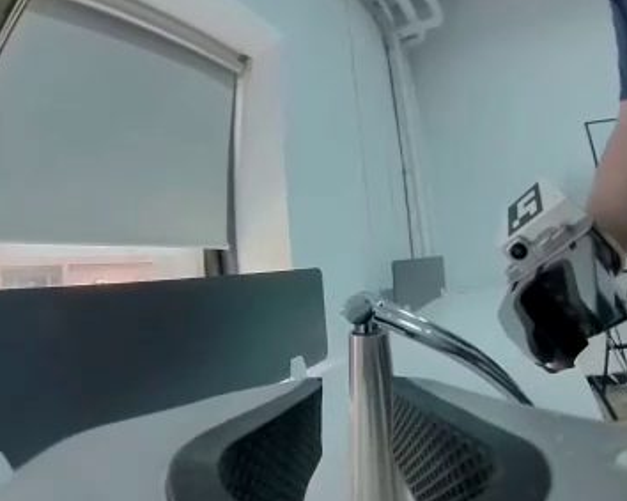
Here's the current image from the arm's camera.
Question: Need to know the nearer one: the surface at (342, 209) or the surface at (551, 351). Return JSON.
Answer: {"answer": "surface at (551, 351)"}

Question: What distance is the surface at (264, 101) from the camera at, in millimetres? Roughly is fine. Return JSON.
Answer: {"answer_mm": 781}

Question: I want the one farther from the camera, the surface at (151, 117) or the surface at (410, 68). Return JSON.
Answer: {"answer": "surface at (410, 68)"}

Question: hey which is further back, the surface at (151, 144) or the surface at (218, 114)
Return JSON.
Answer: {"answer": "surface at (218, 114)"}

